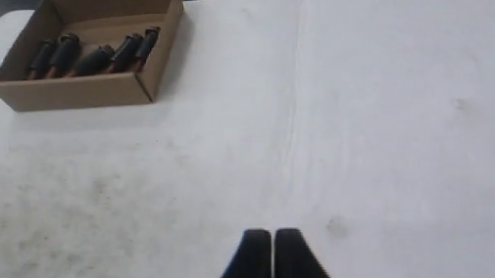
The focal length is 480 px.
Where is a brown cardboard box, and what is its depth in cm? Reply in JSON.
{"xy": [107, 12], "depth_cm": 56.5}
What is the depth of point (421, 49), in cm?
44.1
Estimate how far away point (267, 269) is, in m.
0.094
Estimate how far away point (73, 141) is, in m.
0.449
